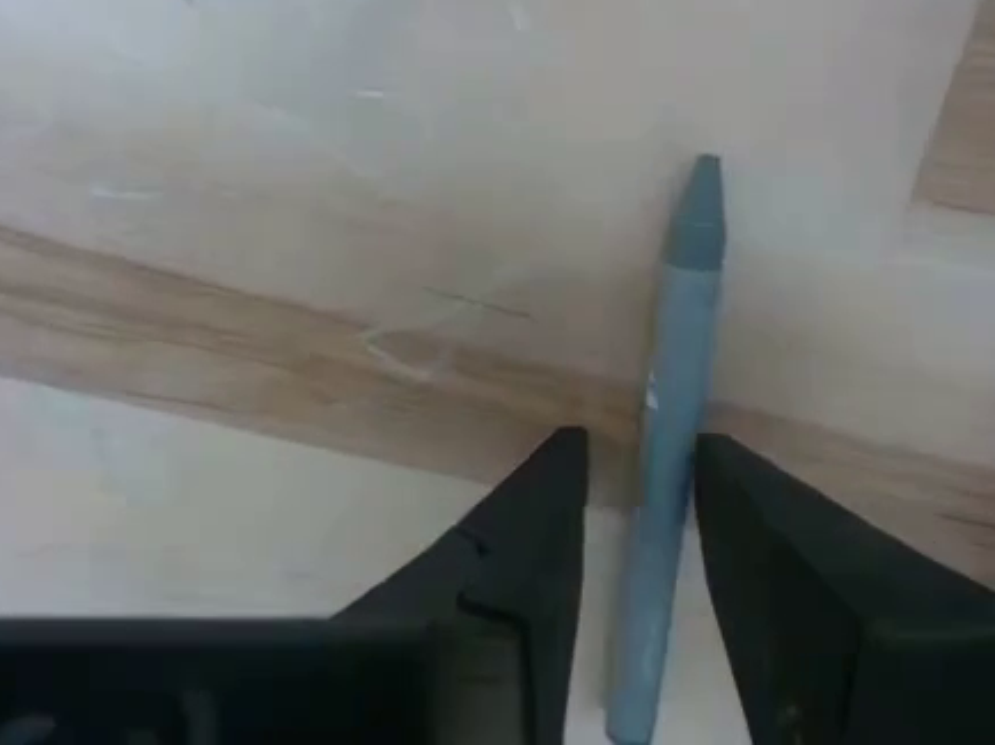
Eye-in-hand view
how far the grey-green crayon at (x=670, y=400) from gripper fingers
1.4 cm
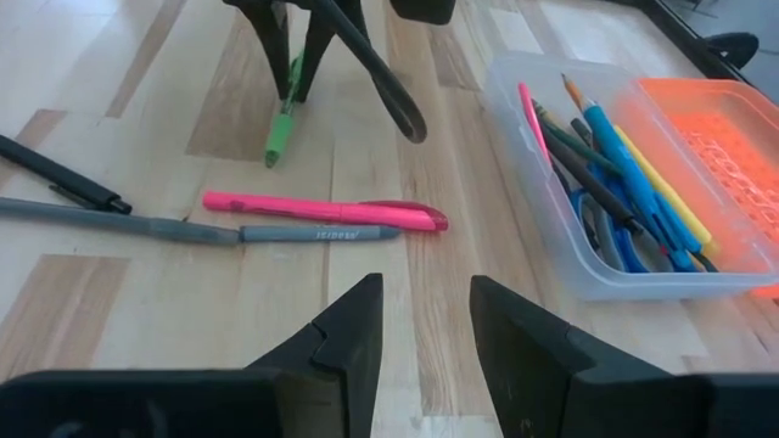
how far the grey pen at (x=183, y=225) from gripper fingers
14.8 cm
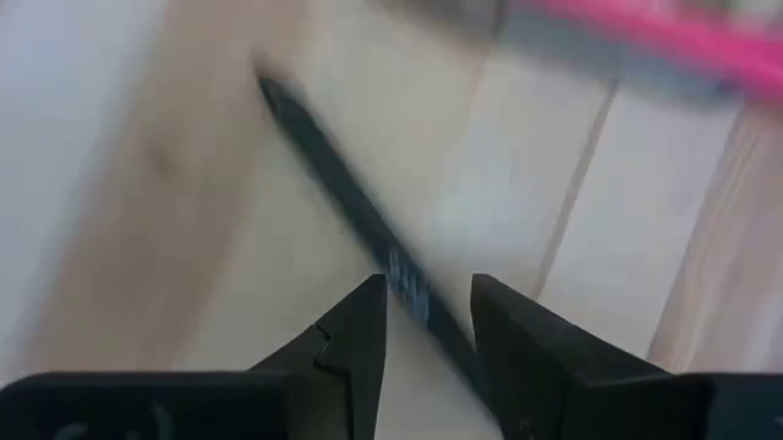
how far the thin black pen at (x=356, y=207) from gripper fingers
3.2 cm
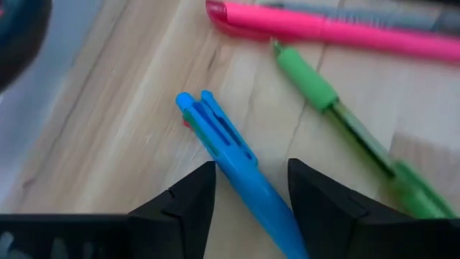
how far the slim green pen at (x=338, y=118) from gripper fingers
4.5 cm
